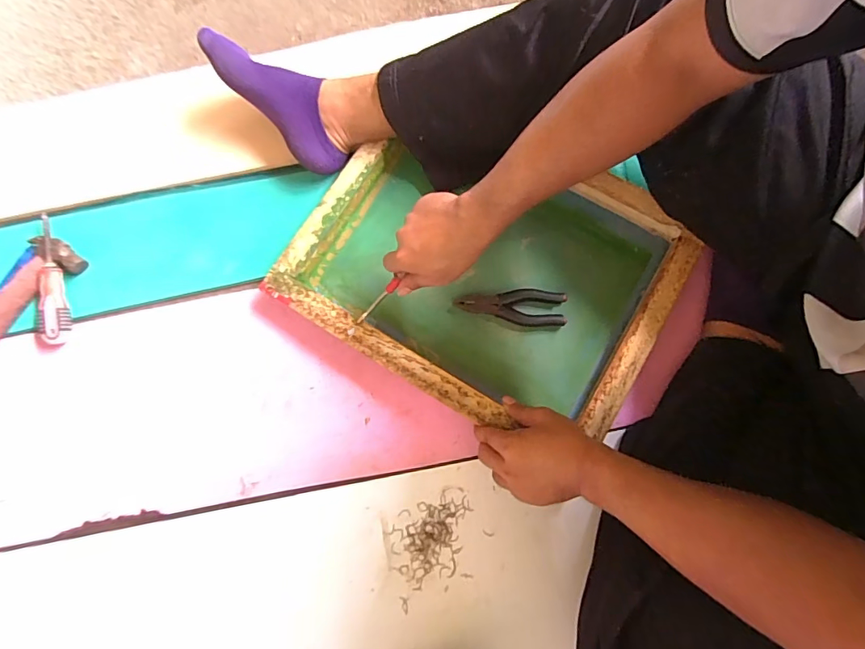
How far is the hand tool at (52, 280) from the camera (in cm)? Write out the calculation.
Edges: (47, 215), (46, 346)
True size across the line of sight ≈ 18.4 cm
Size in the image = √((47 - 46)² + (346 - 215)²) = 131 px
Focal length ≈ 460 px
Depth = focal length × true size / size in the image = 460 × 18.4 / 131 = 64.6 cm
